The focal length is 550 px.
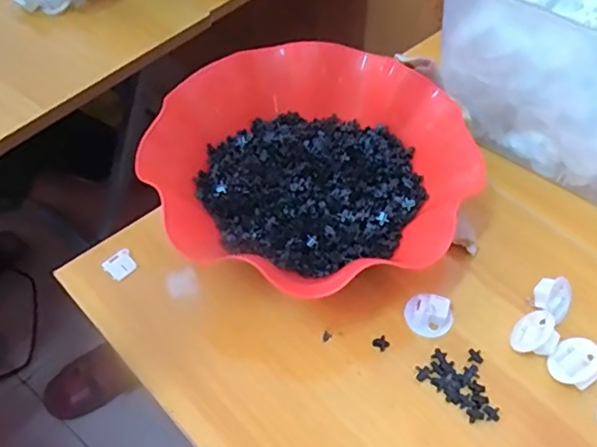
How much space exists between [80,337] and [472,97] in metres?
0.653

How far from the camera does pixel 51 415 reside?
30.80 inches

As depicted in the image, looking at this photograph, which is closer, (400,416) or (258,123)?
(400,416)

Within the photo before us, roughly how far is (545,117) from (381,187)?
0.440ft

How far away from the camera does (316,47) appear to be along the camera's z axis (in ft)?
1.406

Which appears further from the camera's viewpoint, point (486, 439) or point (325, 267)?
point (325, 267)

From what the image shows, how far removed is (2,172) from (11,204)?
0.115 m

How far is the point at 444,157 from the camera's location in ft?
1.287

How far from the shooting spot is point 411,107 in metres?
0.419

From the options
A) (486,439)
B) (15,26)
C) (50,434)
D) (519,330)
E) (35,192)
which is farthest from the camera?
(35,192)

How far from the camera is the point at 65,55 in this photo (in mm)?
577

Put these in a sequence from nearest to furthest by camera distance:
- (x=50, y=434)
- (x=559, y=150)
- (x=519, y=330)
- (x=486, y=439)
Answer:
1. (x=486, y=439)
2. (x=519, y=330)
3. (x=559, y=150)
4. (x=50, y=434)

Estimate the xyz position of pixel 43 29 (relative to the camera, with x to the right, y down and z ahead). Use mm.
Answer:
(-247, -189, 554)

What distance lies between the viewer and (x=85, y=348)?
0.815 metres

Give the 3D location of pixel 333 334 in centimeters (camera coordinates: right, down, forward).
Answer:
(2.3, 7.4, 36.4)

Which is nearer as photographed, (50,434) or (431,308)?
(431,308)

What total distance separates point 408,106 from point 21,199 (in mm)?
707

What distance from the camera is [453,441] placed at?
1.069 ft

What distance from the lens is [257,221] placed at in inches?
15.11

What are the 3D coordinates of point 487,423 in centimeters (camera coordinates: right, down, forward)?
(11.6, 12.2, 32.9)

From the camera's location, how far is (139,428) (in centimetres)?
76.6

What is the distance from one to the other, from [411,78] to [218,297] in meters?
0.219

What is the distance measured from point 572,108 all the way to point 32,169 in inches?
29.53
